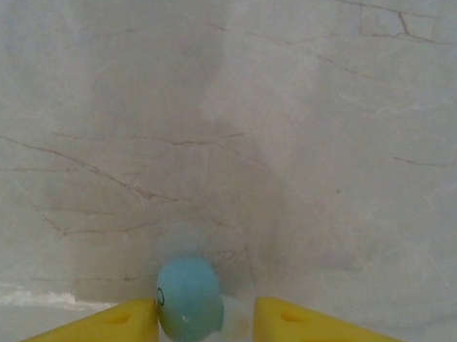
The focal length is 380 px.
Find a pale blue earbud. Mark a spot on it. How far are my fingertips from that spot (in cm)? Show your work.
Where the fingertips would meet: at (204, 317), depth: about 9.3 cm
Pale blue earbud: at (188, 299), depth: about 8.7 cm
Ahead = object depth - fingertip depth = 8.7 - 9.3 = -0.6 cm
Right of the fingertips: about -0.4 cm
Down from the fingertips: about -0.6 cm
Total distance = sqrt(ahead^2 + right^2 + down^2) = sqrt((-0.6)^2 + (-0.4)^2 + (-0.6)^2) = 0.9 cm
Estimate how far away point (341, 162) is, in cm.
9.3
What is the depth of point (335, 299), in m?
0.107
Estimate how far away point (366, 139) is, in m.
0.091
